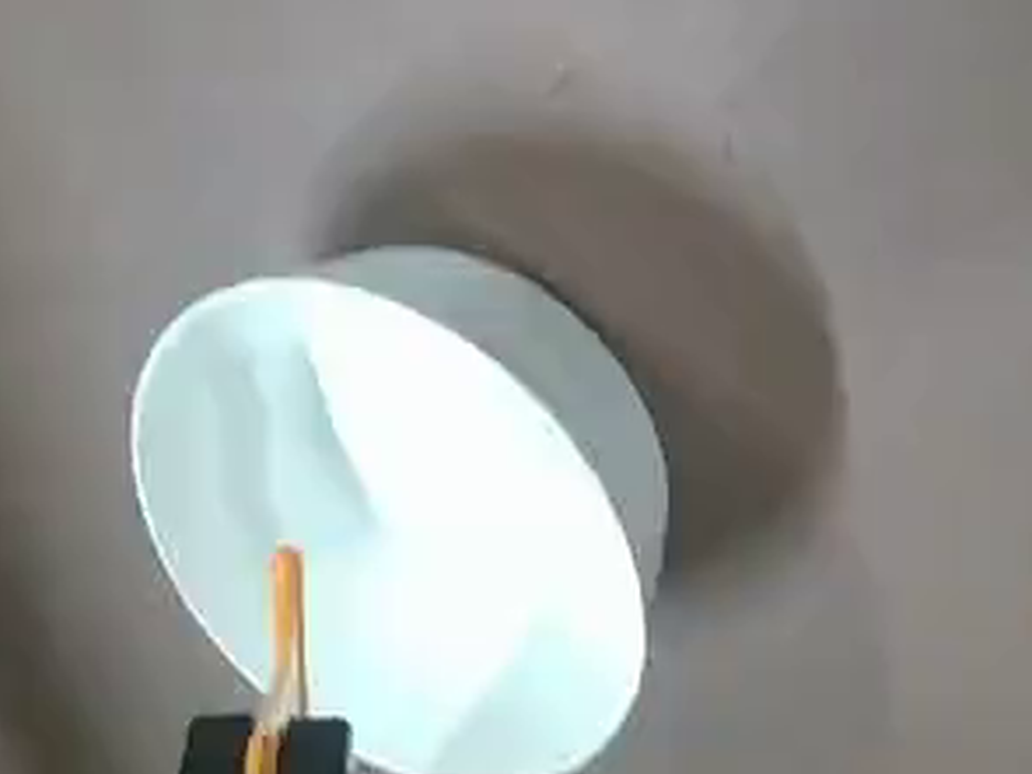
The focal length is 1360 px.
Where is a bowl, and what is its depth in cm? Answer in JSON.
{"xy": [400, 516], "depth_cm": 31.5}
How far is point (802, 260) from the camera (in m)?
0.245
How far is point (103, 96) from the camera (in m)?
0.319
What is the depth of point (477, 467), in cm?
29.4
